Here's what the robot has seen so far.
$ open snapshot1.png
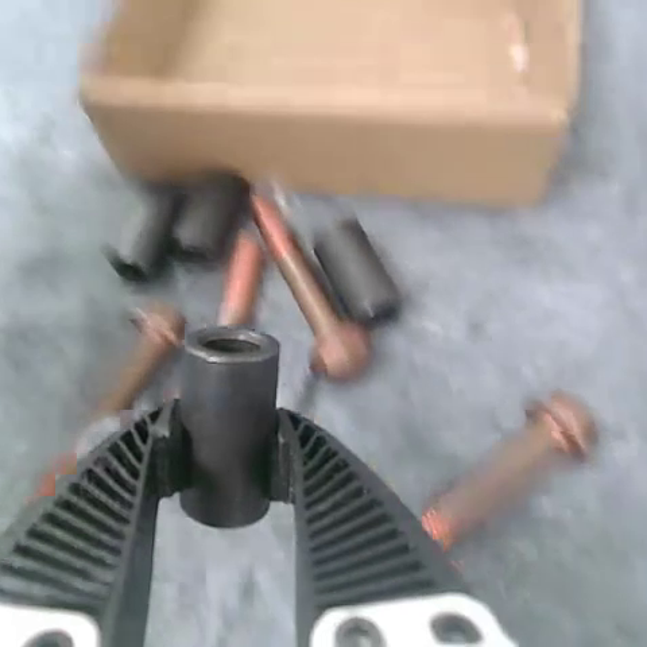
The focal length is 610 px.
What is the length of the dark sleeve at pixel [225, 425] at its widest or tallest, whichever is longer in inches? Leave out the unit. 1.6
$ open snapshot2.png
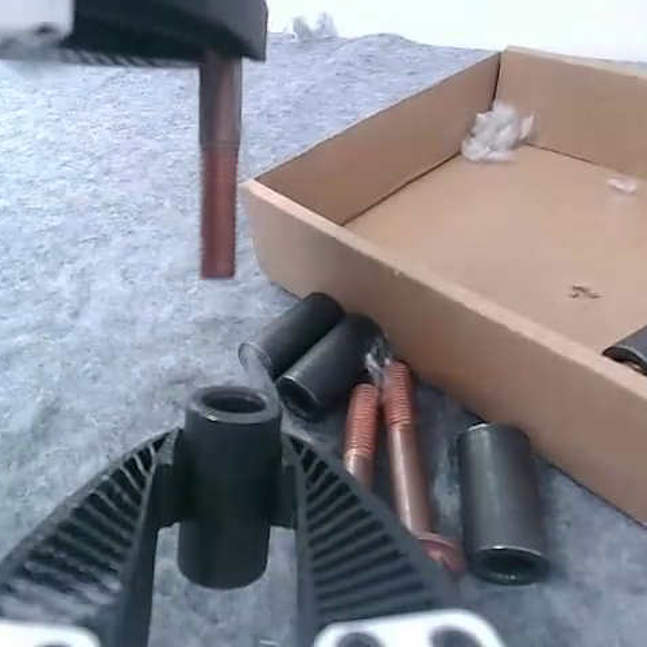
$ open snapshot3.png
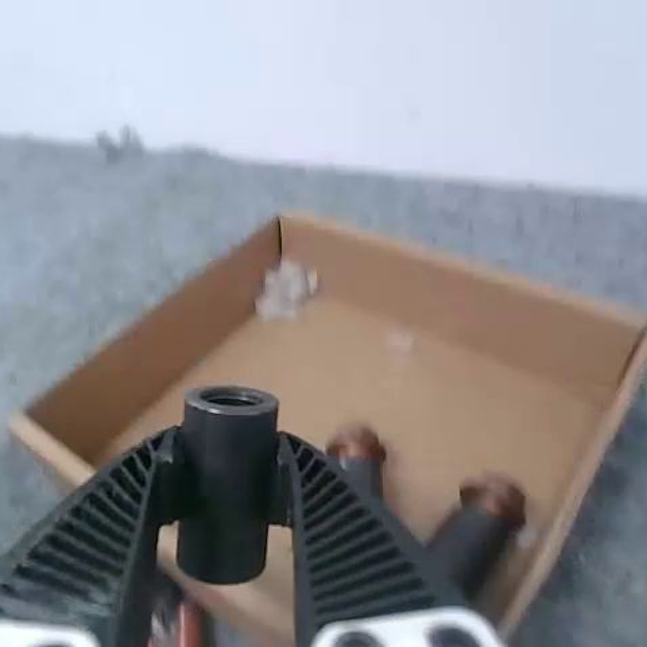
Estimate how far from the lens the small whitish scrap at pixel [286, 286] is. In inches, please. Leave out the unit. 11.2
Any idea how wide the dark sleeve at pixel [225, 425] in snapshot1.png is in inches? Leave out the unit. 0.7
